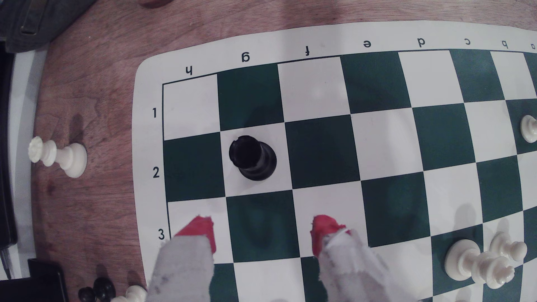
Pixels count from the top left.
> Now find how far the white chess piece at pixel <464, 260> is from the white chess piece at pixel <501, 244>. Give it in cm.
Approximately 3.2 cm
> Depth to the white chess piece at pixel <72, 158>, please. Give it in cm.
Approximately 19.2 cm
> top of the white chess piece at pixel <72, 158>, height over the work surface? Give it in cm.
Approximately 5.0 cm
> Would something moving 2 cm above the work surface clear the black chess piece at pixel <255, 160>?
No
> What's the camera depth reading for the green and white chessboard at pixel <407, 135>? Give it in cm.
Approximately 18.3 cm
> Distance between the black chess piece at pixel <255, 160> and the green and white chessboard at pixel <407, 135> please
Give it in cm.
Approximately 8.7 cm
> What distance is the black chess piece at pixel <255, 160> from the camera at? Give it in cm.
Approximately 15.6 cm
